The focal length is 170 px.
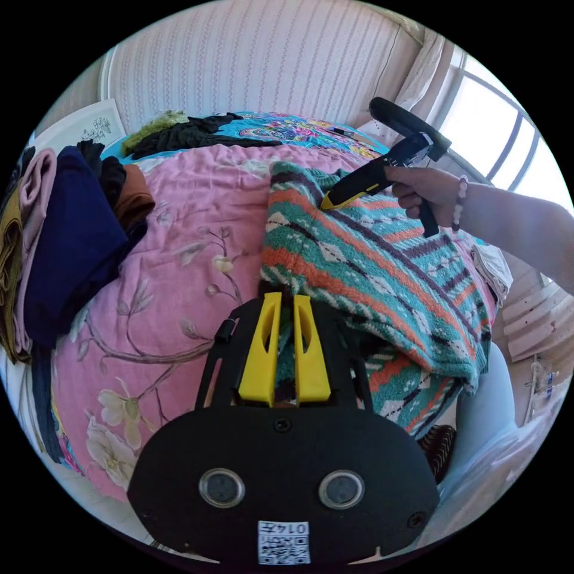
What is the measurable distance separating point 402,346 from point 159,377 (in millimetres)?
313

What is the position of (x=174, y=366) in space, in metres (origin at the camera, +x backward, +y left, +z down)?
(-0.162, 0.135, 0.086)

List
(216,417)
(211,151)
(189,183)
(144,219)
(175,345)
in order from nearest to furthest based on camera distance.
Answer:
(216,417)
(175,345)
(144,219)
(189,183)
(211,151)

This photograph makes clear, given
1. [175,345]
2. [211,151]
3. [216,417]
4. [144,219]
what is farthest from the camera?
[211,151]

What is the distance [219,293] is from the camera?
209 millimetres

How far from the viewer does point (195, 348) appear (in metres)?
0.176

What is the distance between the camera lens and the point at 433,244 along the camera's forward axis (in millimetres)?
350

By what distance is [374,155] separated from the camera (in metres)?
0.788

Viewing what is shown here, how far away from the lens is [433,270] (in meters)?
0.310

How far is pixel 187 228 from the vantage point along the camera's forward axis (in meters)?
0.254

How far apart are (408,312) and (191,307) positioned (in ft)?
1.054

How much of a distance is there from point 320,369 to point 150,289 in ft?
0.828

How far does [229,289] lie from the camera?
0.214m

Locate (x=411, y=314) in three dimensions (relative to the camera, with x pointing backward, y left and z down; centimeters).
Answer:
(-23.3, -20.0, 3.5)

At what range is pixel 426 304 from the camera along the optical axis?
255 mm

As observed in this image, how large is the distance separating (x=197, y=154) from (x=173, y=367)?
628 millimetres

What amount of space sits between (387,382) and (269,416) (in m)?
0.208

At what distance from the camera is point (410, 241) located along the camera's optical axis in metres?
0.333

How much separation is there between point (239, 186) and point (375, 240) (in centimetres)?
31.3

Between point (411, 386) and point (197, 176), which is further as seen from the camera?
point (197, 176)

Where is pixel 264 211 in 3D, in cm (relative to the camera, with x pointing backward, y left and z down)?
(-29.9, 4.6, -15.6)

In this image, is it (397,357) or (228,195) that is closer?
(397,357)

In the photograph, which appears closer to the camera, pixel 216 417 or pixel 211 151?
pixel 216 417
